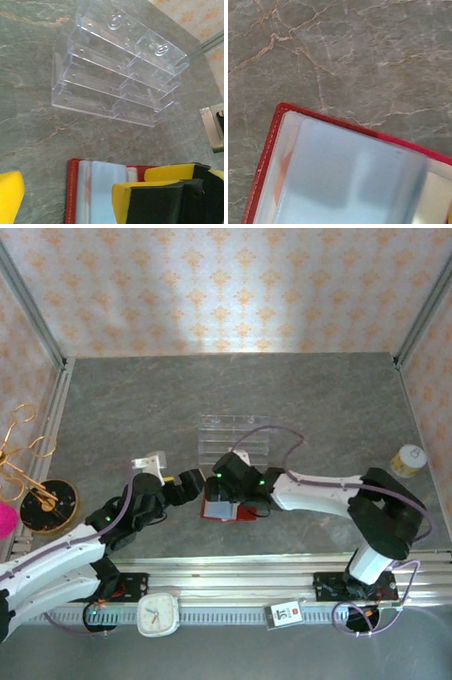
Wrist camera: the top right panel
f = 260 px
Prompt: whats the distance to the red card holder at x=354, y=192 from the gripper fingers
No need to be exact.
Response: From the fingertips, the distance to the red card holder at x=354, y=192 comes to 3 centimetres.

